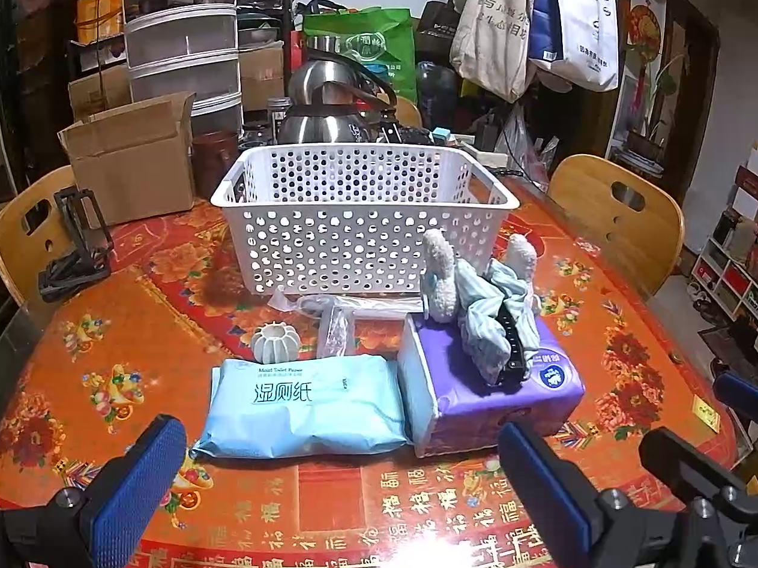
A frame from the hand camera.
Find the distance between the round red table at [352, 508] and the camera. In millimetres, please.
I'd say 234 millimetres.
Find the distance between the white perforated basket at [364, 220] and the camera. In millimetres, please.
I'd say 324 millimetres.
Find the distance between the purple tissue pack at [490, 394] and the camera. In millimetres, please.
I'd say 217 millimetres.
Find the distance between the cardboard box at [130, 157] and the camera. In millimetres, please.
I'd say 490 millimetres.
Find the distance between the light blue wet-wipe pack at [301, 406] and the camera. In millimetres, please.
I'd say 251 millimetres.
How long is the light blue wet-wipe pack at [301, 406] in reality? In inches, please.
Looks like 5.7 inches.
